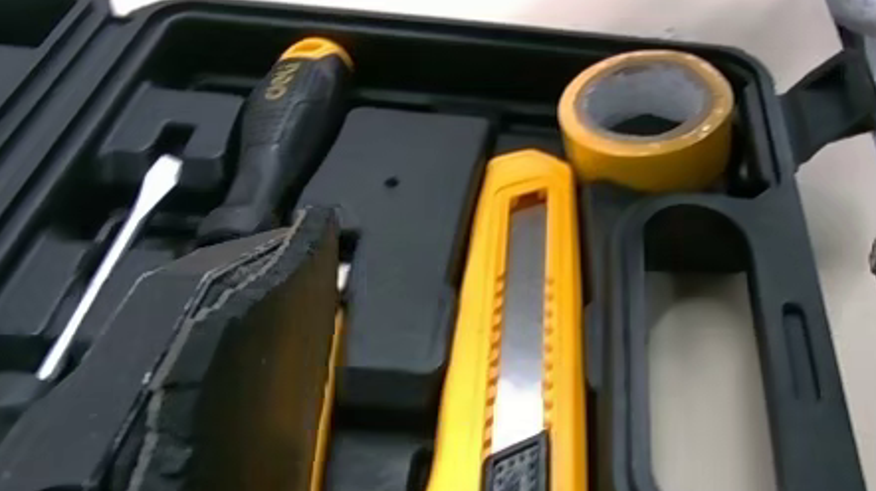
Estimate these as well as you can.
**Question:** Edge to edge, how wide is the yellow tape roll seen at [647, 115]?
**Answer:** about 4.2 cm

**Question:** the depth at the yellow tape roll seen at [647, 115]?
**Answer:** about 20.8 cm

